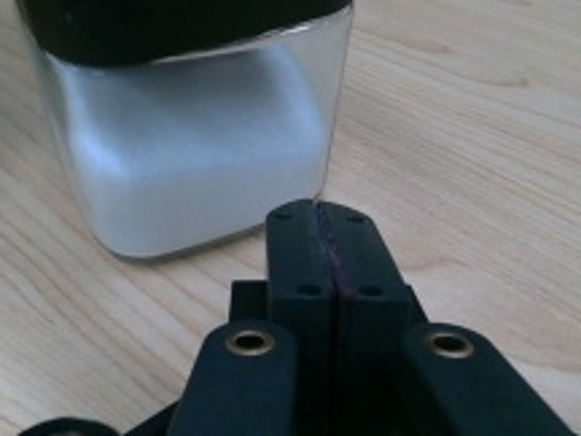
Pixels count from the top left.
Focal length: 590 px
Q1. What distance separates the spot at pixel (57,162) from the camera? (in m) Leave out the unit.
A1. 0.185

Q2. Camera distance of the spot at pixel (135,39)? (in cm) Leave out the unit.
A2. 10.7

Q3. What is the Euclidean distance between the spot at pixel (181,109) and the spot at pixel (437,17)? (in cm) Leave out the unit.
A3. 16.4

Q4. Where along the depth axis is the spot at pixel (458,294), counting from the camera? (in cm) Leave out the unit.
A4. 16.1

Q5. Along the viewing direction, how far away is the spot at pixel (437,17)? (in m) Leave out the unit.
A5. 0.255

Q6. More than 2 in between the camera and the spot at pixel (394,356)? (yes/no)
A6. yes

